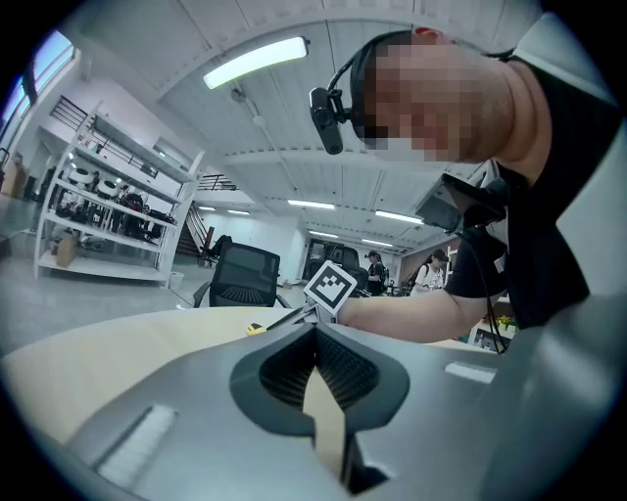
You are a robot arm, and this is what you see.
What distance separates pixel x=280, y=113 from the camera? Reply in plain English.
5.7 ft or so.
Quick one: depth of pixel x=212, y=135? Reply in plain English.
7.5 ft, roughly.
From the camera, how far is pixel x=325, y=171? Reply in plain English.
Close to 9.8 ft.
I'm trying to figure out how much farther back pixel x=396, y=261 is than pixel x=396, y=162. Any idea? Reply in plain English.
It's 9.5 ft farther away.
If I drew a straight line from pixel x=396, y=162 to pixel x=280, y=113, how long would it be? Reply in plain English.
About 6.5 ft.
